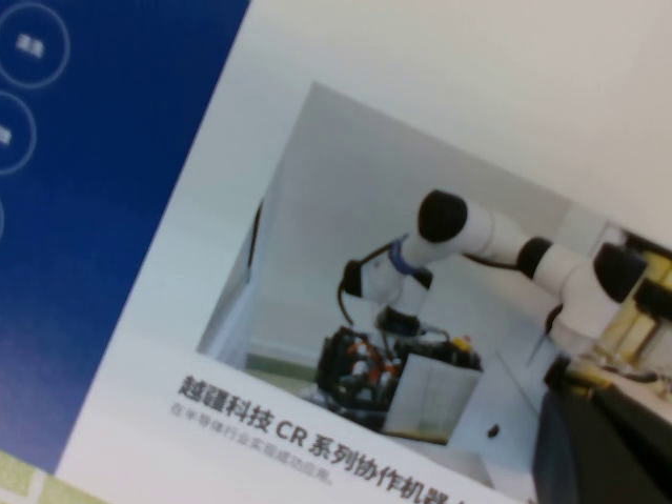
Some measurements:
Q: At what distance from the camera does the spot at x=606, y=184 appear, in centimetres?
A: ~12.2cm
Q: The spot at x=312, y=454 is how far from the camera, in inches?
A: ~5.1in
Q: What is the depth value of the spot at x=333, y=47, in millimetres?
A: ~123mm
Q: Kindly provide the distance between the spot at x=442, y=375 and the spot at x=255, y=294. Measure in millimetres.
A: ~40mm
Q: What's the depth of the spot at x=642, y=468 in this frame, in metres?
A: ~0.088m
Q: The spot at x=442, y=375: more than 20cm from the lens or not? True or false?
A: False
